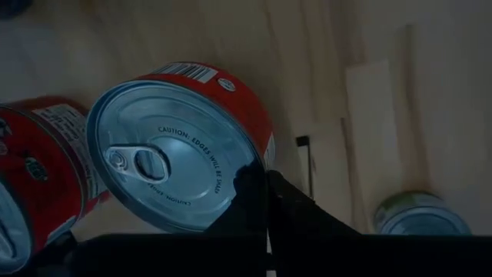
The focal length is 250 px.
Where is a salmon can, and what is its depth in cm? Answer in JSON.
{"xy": [54, 189], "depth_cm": 12.2}
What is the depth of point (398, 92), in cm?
24.8
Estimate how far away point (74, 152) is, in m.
0.135
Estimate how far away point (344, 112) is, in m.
0.266
